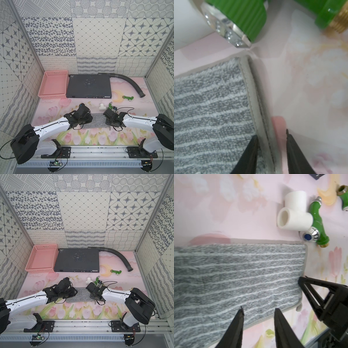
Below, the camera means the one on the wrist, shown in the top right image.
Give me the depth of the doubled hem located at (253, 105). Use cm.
8.9 centimetres.

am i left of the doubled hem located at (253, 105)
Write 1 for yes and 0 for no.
0

